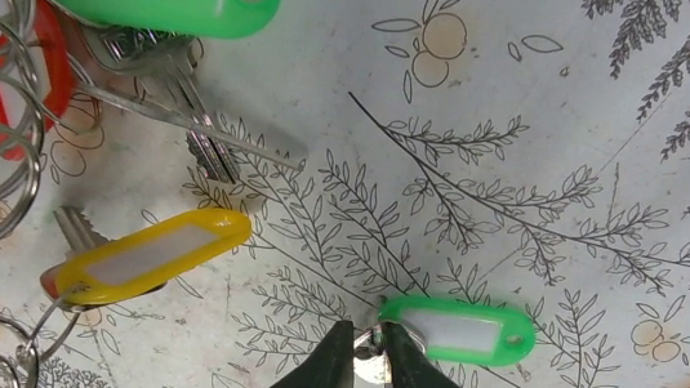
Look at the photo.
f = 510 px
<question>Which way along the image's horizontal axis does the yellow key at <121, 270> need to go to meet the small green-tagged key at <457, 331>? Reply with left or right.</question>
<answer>Right.</answer>
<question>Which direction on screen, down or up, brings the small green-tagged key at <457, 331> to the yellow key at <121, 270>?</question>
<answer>Up.</answer>
